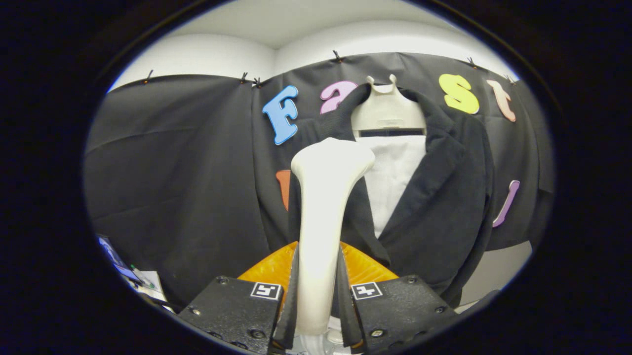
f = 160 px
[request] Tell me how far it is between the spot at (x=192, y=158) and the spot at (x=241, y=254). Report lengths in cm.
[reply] 66.3 centimeters.
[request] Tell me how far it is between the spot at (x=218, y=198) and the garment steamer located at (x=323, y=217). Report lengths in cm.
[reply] 77.2 centimeters.
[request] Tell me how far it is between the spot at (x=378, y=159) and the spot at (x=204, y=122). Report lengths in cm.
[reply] 82.4 centimeters.
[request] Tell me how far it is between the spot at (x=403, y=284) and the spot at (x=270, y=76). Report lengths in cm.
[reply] 194.8 centimeters.
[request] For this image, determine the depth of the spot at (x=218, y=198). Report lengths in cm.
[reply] 68.5 centimeters.
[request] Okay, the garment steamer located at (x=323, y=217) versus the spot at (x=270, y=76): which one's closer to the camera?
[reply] The garment steamer located at (x=323, y=217).
